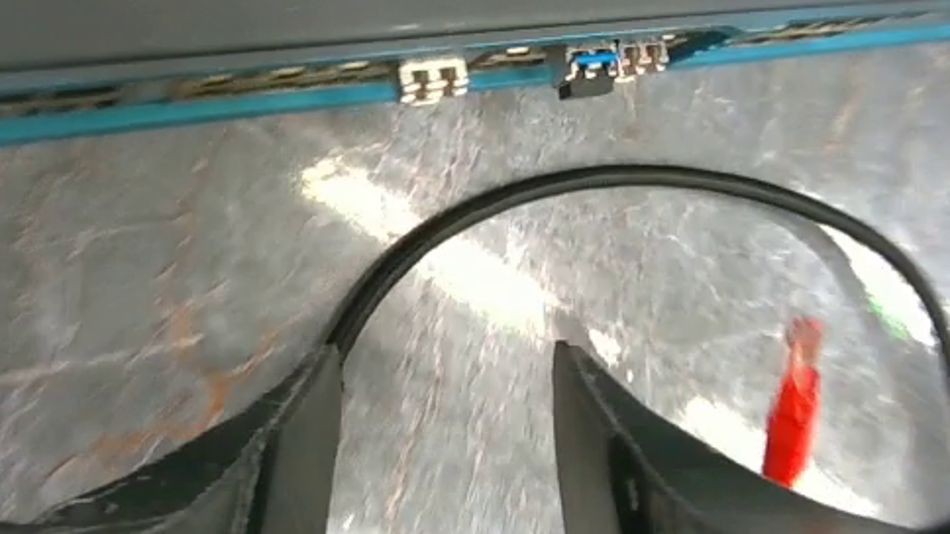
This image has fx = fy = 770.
<question>How far is the red plug at (790, 425) laterally from where the fingertips are?</question>
<answer>8.2 cm to the right</answer>
<question>By how much should the gripper move forward to bring its tips level with the red plug at (790, 425)?</question>
<answer>0.7 cm</answer>
